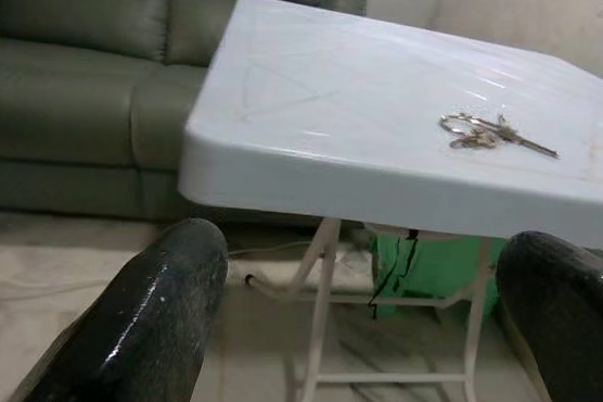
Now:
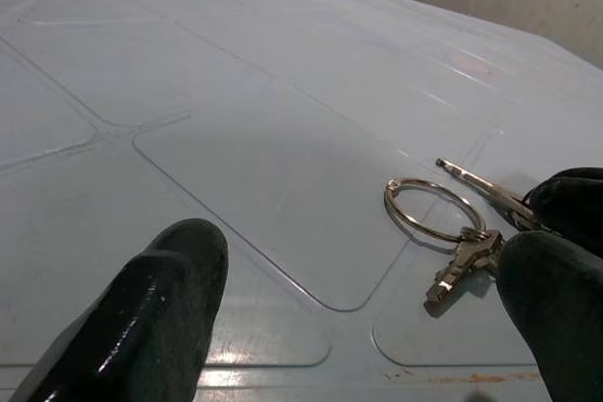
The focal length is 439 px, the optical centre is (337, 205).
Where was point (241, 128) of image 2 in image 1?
[370, 97]
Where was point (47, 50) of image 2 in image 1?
[274, 67]
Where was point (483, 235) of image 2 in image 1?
[483, 132]
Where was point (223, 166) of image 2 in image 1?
[370, 108]
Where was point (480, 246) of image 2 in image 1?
[482, 135]
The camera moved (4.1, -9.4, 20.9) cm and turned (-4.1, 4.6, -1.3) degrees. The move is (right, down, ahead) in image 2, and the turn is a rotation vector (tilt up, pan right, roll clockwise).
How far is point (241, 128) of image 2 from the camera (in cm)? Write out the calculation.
In image 1: (370, 97)
Lens distortion: small
Without the rotation = (370, 97) rotated by (4.1, -4.6, 1.3) degrees = (338, 64)
Shift in x = 338 − 241 = 97 px
Pixels from centre = 338 − 337 = 1 px
Depth = (focal length × move right − pixels from centre × move ahead) ÷ shift = (439 × 4.1 − 1 × 20.9) ÷ 97 = (1799.9 − 20.9) ÷ 97 = 1779 ÷ 97 = 18.3 cm
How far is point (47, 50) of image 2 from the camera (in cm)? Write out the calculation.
In image 1: (274, 67)
Lens distortion: small
Without the rotation = (274, 67) rotated by (4.1, -4.6, 1.3) degrees = (239, 27)
Shift in x = 239 − 47 = 192 px
Pixels from centre = 239 − 337 = -98 px
Depth = (focal length × move right − pixels from centre × move ahead) ÷ shift = (439 × 4.1 − (-98) × 20.9) ÷ 192 = (1799.9 − (-2048.2)) ÷ 192 = 3848.1 ÷ 192 = 20.0 cm
